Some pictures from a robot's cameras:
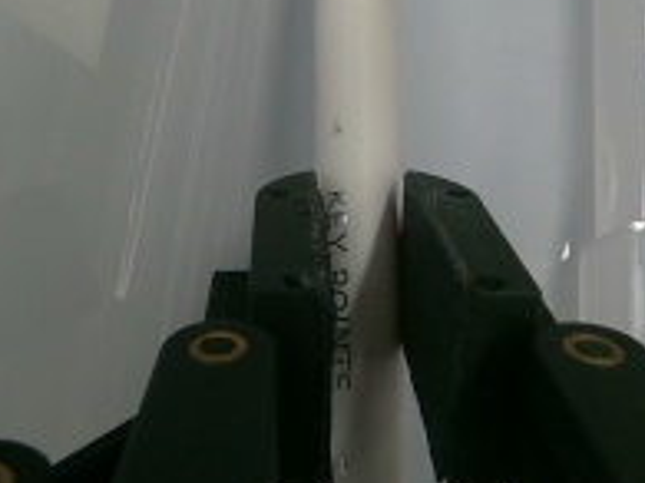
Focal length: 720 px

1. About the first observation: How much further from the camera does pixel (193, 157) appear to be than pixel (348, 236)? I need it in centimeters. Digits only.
4.7
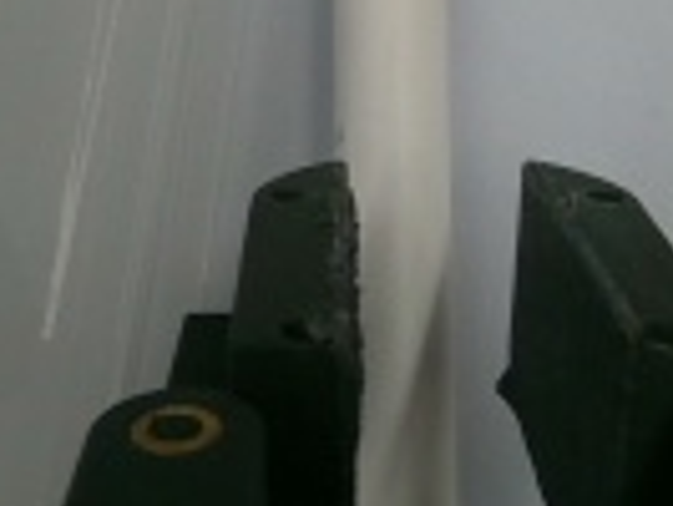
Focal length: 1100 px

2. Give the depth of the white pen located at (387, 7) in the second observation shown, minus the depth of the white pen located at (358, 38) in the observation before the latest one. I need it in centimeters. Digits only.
2.7
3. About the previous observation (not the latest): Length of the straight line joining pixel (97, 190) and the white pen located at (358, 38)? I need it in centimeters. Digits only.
5.7
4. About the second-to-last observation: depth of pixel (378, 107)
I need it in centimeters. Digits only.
9.3
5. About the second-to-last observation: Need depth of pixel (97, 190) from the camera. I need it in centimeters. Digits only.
12.5
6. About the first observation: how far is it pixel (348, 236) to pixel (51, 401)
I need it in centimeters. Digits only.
5.5
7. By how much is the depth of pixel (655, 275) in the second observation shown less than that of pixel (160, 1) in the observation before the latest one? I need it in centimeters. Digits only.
5.0
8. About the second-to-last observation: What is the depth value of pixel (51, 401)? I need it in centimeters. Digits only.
11.0
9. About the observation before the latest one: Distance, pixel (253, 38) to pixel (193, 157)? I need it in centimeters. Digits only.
2.7
